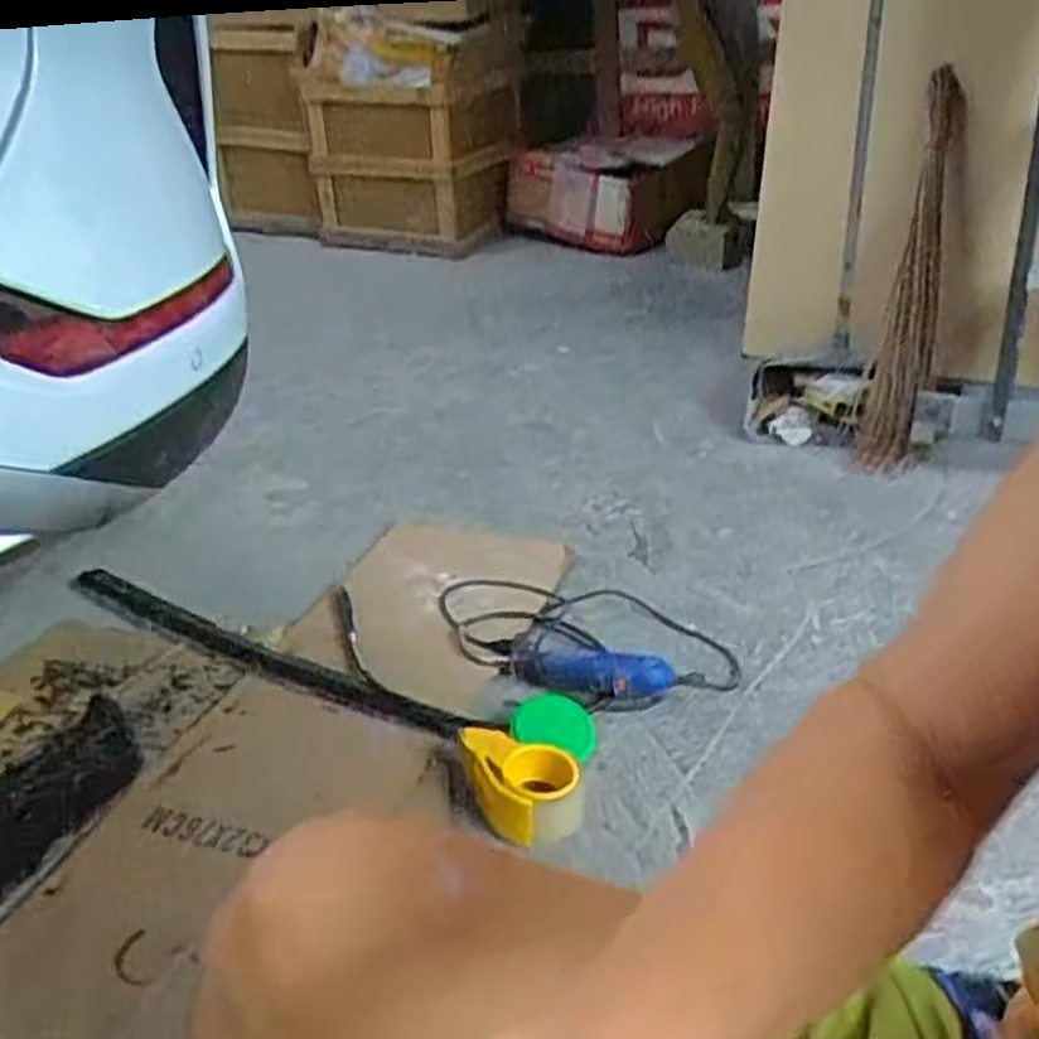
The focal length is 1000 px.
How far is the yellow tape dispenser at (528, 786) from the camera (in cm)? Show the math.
Edge pixels: (468, 786), (584, 787)
Real span ≈ 12.1 cm
Span in pixels = √((584 − 468)² + (787 − 786)²) = 116 px
Distance = focal length × real span / span in pixels = 1000 × 12.1 / 116 = 104.3 cm
